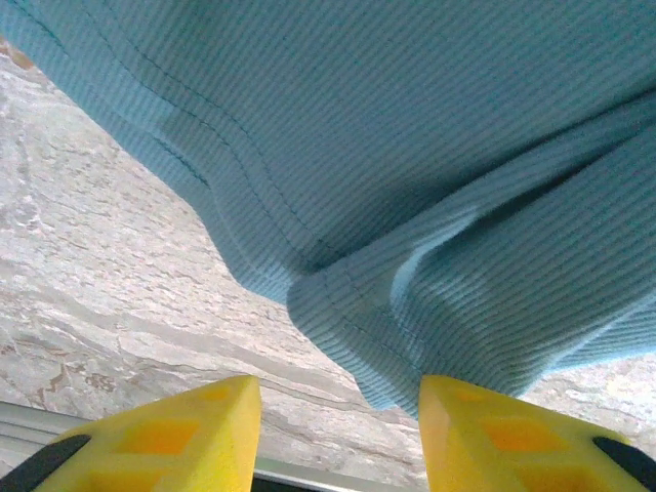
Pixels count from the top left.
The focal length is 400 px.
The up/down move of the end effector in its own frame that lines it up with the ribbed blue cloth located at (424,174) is 5.0 centimeters up.
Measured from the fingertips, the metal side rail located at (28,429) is 35.4 centimeters away.
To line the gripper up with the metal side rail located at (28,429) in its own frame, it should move 24.9 centimeters left and 20.0 centimeters down.
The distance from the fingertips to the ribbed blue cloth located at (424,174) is 5.4 centimeters.
